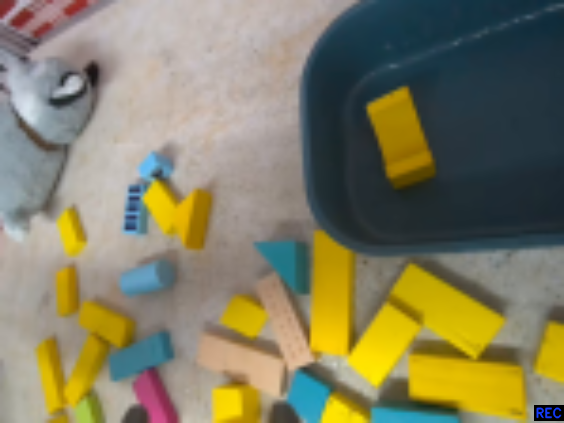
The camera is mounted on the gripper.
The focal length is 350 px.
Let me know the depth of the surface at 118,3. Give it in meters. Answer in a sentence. The photo places the surface at 118,3 at a depth of 0.506 metres.
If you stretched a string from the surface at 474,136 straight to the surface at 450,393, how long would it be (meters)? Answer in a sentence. The surface at 474,136 and the surface at 450,393 sit about 0.161 metres from each other.
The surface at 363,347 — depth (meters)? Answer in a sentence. From the lens, the surface at 363,347 is about 0.254 metres away.
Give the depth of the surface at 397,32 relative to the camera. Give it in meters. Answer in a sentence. The surface at 397,32 has a depth from the camera of 0.278 metres.
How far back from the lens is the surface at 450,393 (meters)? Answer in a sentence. Measured from the camera, the surface at 450,393 is 0.240 metres away.
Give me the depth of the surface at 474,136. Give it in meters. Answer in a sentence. Relative to the camera, the surface at 474,136 sits at a depth of 0.276 metres.
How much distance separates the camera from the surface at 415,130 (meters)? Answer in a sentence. The camera is separated from the surface at 415,130 by 0.270 metres.
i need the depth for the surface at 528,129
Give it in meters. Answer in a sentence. Seen from the camera, the surface at 528,129 lies at a depth of 0.265 metres.
